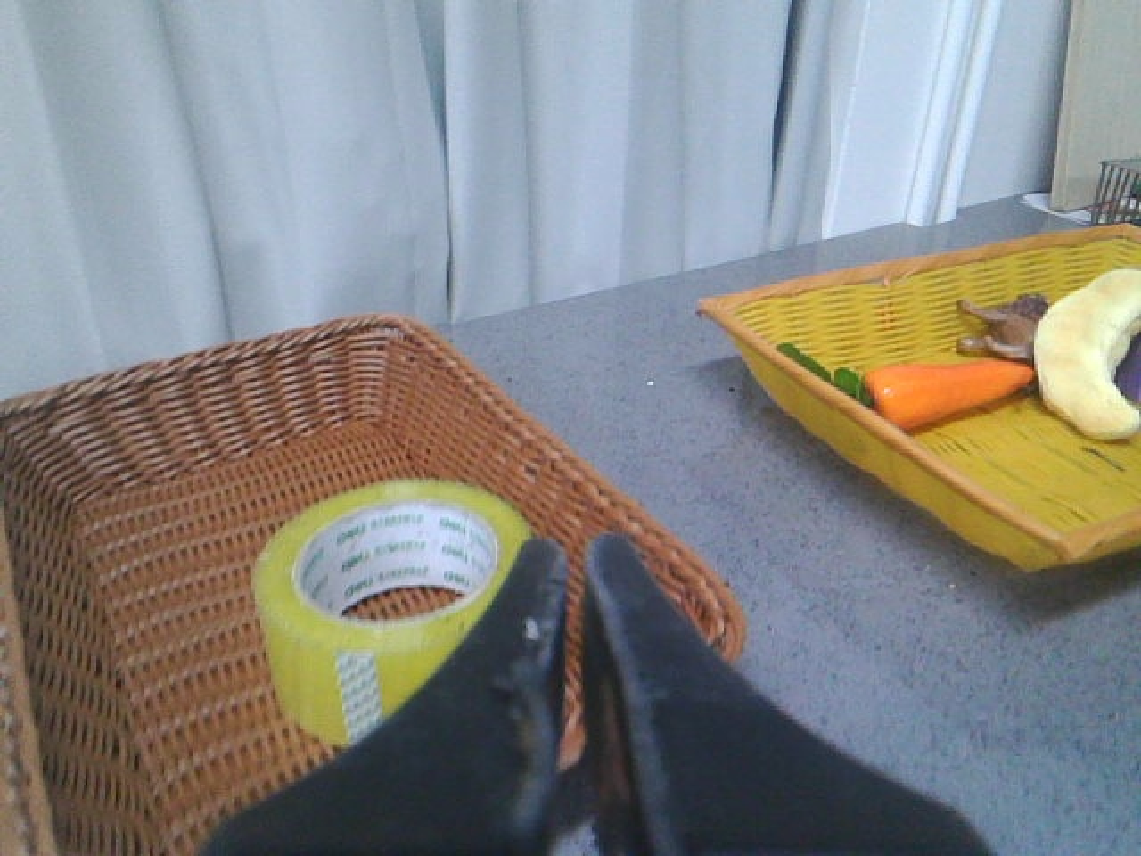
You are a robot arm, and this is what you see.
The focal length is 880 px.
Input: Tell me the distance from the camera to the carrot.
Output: Depth: 20.5 in.
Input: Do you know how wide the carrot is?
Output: Roughly 1.3 in.
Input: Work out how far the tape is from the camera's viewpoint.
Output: Approximately 12.1 in.
